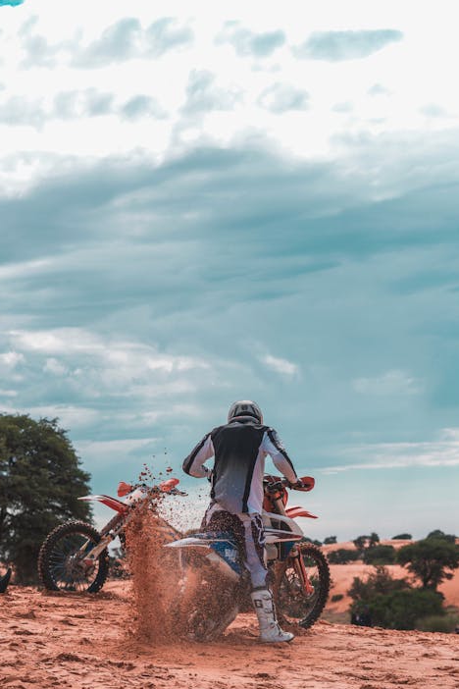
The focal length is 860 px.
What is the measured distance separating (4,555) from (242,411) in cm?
2888

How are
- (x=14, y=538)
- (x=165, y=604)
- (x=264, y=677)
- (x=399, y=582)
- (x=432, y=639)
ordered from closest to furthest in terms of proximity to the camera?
(x=264, y=677) < (x=165, y=604) < (x=432, y=639) < (x=14, y=538) < (x=399, y=582)

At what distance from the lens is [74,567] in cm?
1171

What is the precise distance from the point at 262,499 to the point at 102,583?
3.95 metres

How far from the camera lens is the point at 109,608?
1089cm

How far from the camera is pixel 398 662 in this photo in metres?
8.48

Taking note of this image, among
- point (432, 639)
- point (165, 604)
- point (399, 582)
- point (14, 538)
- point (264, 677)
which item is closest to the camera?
point (264, 677)

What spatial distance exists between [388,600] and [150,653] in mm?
46472

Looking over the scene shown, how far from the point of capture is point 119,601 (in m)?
11.8

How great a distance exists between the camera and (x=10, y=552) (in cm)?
3518

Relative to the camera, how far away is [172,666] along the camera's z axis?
7.45 m

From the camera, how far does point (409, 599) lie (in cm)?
5059

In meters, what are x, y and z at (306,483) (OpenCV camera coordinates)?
(0.87, 1.57, 9.73)

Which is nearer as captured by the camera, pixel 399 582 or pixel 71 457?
pixel 71 457

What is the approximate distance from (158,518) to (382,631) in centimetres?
349

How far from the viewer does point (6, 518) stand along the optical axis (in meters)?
36.1

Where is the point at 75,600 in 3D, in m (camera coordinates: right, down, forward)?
(-2.01, 3.32, 11.19)

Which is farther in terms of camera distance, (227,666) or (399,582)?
(399,582)

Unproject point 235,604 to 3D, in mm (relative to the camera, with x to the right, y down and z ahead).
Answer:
(66, 2686, 8921)

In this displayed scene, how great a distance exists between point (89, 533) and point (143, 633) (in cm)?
338

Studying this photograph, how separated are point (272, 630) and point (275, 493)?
165 centimetres

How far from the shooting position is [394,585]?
63494 millimetres

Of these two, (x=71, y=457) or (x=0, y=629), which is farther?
(x=71, y=457)
